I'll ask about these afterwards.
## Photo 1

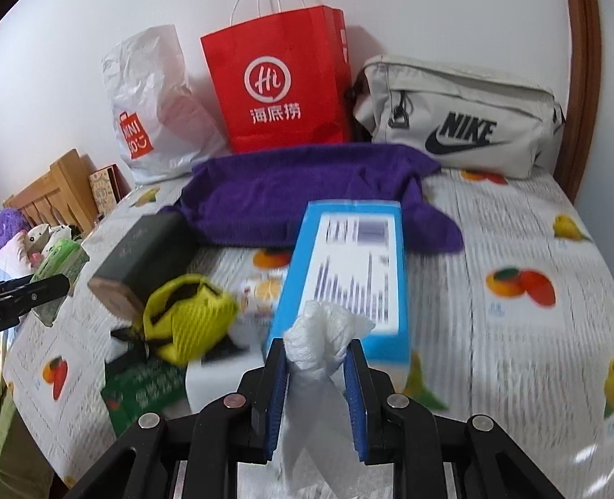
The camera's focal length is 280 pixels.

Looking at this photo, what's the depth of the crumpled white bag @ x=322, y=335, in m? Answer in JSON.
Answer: {"estimate_m": 0.112}
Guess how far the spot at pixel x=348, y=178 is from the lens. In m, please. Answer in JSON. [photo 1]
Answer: {"estimate_m": 0.407}
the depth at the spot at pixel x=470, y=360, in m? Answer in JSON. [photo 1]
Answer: {"estimate_m": 0.184}
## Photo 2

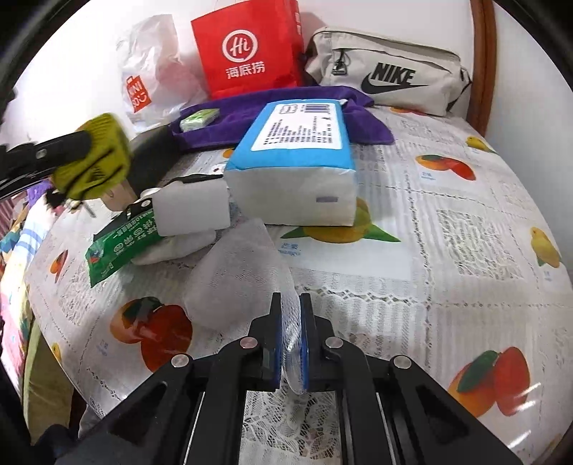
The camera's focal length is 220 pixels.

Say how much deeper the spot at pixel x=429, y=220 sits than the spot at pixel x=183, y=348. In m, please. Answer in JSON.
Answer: {"estimate_m": 0.043}
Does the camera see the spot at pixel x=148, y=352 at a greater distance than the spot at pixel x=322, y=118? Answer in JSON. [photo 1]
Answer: {"estimate": false}
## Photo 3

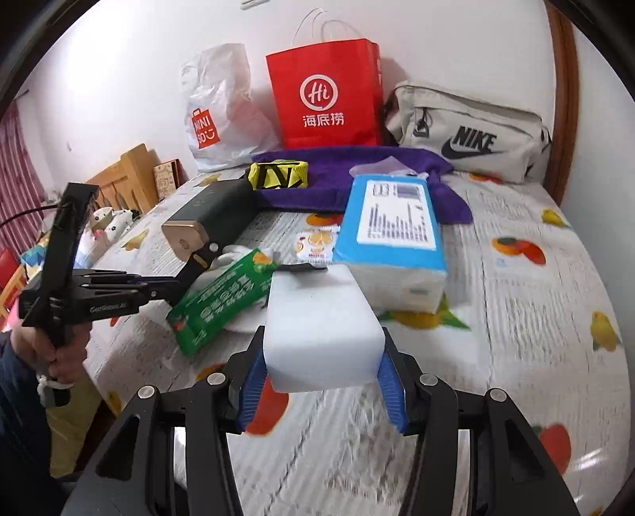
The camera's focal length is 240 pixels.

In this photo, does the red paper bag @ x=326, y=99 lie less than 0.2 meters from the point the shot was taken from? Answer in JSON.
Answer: {"estimate": false}
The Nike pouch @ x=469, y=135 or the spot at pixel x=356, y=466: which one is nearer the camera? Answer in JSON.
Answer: {"estimate": "spot at pixel x=356, y=466"}
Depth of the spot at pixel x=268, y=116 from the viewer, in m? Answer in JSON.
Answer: {"estimate_m": 0.549}
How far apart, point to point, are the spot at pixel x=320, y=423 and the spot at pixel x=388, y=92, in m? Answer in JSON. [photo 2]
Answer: {"estimate_m": 0.506}
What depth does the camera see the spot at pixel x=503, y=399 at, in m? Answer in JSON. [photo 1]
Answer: {"estimate_m": 0.152}
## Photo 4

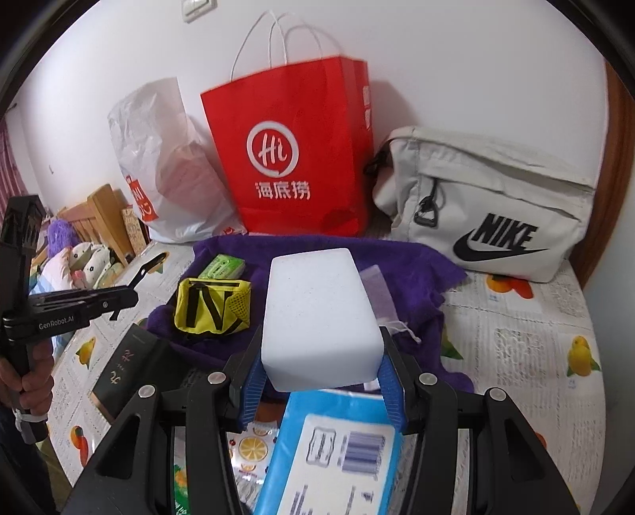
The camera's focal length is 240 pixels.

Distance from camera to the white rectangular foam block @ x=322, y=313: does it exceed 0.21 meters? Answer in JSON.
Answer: {"estimate": false}
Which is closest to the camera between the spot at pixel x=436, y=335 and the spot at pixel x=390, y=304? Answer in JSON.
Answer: {"estimate": "spot at pixel x=436, y=335"}
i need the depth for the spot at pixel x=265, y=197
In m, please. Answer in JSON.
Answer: {"estimate_m": 0.375}
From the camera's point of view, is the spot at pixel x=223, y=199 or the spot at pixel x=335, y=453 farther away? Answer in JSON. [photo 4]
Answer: {"estimate": "spot at pixel x=223, y=199"}
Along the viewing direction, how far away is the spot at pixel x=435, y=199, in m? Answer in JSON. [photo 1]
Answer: {"estimate_m": 0.352}
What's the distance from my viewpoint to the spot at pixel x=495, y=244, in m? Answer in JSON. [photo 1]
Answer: {"estimate_m": 0.272}
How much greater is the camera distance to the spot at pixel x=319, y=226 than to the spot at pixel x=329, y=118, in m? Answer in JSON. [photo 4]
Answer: {"estimate_m": 0.117}
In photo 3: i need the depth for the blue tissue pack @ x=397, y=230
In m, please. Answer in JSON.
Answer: {"estimate_m": 0.195}
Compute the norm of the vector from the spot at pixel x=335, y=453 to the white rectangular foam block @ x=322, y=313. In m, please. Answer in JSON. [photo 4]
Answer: {"estimate_m": 0.107}
